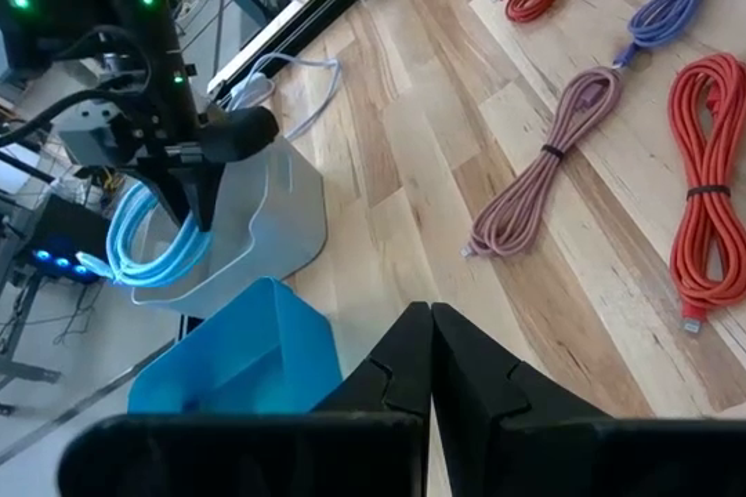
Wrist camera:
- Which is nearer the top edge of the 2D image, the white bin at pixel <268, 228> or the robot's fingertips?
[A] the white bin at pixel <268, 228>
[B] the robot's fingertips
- [A] the white bin at pixel <268, 228>
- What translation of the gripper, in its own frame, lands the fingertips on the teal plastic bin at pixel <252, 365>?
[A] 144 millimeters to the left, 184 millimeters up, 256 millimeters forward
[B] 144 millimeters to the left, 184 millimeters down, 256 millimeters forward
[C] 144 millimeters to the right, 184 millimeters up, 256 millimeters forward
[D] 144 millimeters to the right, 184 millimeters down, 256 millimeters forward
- [B] 144 millimeters to the left, 184 millimeters down, 256 millimeters forward
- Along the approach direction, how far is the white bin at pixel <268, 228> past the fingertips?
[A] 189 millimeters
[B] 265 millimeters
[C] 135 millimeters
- [B] 265 millimeters
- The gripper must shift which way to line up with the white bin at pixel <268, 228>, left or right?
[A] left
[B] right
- [A] left
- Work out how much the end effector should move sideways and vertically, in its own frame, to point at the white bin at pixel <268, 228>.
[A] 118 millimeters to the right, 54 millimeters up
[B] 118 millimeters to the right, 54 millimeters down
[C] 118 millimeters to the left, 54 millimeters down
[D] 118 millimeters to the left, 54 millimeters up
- [C] 118 millimeters to the left, 54 millimeters down
